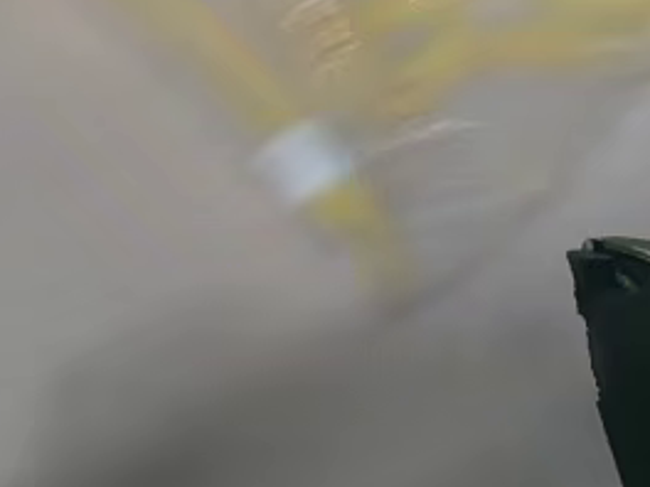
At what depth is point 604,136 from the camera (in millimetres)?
180

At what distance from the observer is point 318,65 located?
0.606ft

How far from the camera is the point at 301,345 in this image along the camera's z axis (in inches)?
6.04

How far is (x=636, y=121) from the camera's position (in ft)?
0.597

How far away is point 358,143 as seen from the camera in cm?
17.6

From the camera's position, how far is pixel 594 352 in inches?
4.06

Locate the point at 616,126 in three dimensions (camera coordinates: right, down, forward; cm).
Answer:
(5.1, -2.1, 18.1)

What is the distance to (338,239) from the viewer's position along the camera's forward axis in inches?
6.53

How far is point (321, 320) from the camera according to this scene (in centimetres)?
15.6

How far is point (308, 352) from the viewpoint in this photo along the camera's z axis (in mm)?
152
